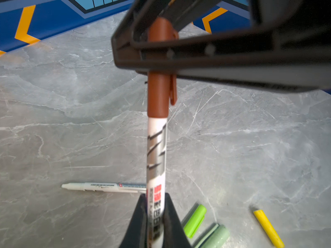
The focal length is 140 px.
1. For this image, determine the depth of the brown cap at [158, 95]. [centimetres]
6.5 centimetres
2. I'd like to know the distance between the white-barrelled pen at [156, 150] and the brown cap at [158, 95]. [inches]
1.0 inches
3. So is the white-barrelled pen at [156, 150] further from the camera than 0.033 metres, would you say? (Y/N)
Y
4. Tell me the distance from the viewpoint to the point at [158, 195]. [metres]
0.073 metres
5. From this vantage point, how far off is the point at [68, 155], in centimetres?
20.3 centimetres
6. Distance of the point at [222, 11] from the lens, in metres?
0.471 metres
